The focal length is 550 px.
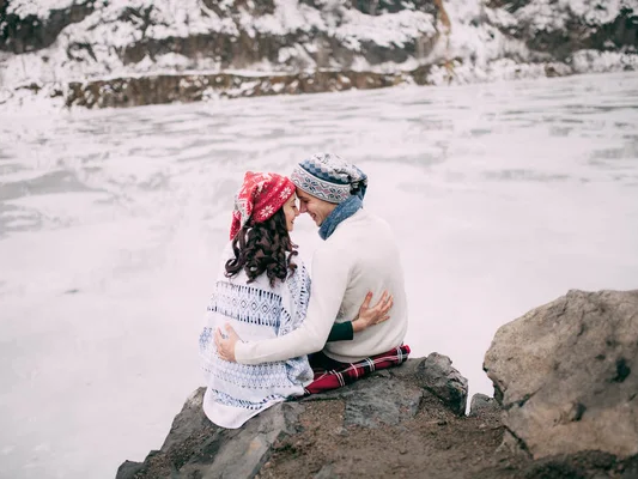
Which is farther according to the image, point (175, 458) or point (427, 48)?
point (427, 48)

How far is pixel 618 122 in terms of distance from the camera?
36.5 ft

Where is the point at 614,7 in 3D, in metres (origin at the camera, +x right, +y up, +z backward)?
(16.10, 12.63, -30.62)

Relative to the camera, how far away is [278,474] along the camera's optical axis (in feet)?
6.58

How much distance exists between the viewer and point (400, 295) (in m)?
2.48

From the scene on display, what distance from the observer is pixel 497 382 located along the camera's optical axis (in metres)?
2.19

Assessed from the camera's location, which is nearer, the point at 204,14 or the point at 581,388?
the point at 581,388

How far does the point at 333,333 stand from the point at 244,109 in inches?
674

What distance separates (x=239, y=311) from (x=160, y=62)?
25.0 m

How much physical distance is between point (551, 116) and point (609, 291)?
39.0 ft

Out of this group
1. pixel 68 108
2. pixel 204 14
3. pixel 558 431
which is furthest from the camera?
pixel 204 14

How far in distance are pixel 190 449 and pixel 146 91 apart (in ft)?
75.2

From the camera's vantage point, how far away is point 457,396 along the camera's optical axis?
2483 millimetres

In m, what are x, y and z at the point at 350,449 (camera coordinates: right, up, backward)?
(0.12, -0.79, -2.09)

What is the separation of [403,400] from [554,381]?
69cm

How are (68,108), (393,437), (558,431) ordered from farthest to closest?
(68,108) → (393,437) → (558,431)

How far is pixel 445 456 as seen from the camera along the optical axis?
2.00 metres

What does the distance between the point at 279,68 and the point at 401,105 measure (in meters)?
10.5

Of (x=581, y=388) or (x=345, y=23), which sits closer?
(x=581, y=388)

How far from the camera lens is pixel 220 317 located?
7.87 feet

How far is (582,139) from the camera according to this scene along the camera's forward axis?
986 cm

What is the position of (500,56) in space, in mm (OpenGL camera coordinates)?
(9189, 9230, -28246)

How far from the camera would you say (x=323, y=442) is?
84.7 inches
